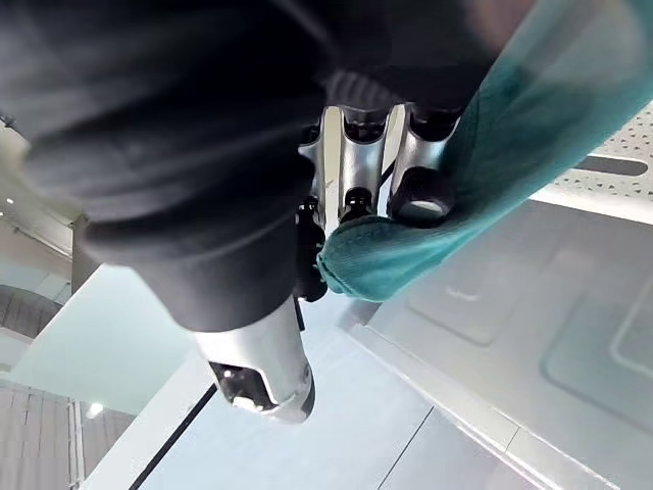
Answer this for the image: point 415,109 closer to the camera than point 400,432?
yes

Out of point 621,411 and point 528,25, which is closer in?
point 528,25

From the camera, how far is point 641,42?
0.078 m

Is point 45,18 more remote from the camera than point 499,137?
no

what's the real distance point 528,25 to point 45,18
0.103 m

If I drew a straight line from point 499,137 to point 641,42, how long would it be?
0.042 m

